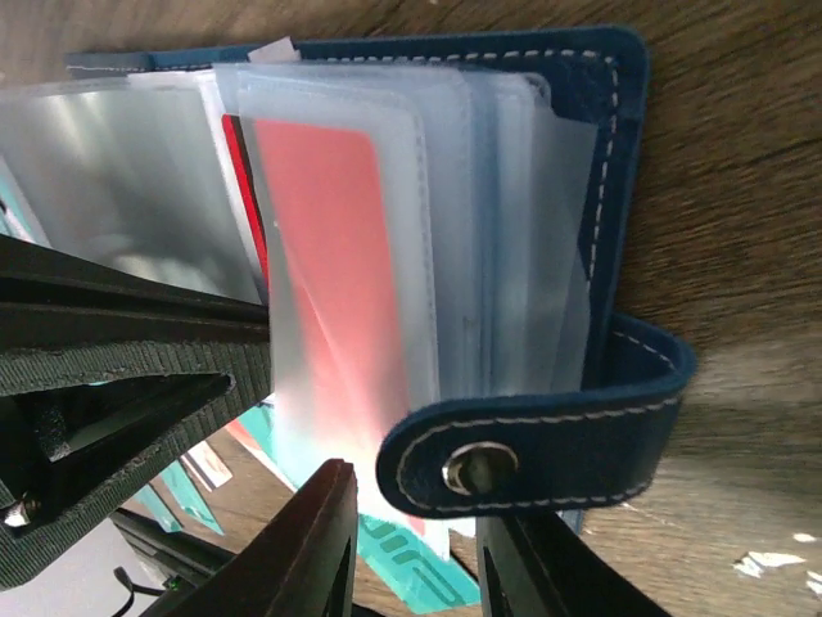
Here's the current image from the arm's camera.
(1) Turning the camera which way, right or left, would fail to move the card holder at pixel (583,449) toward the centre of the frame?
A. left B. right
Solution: A
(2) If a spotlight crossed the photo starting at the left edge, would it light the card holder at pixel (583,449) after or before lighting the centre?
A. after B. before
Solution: A
